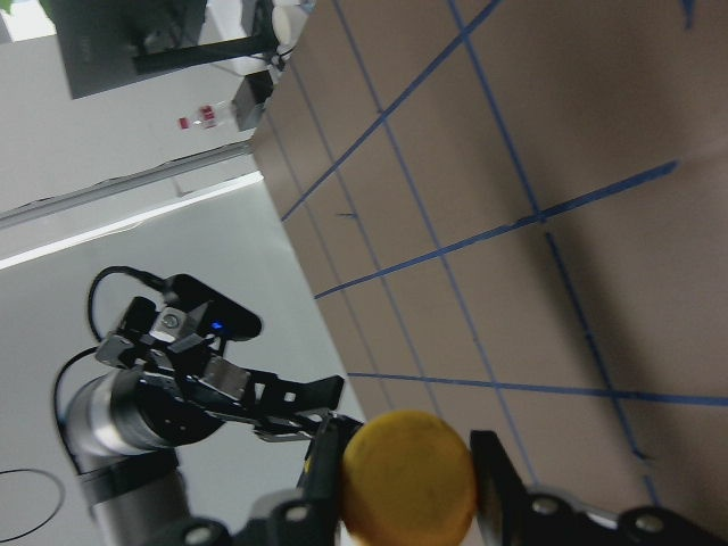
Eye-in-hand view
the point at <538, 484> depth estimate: 87.6 cm
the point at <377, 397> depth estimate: 137.8 cm
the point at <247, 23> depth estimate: 124.7 cm
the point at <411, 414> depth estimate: 14.9 cm
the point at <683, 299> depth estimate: 52.5 cm
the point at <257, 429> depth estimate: 35.8 cm
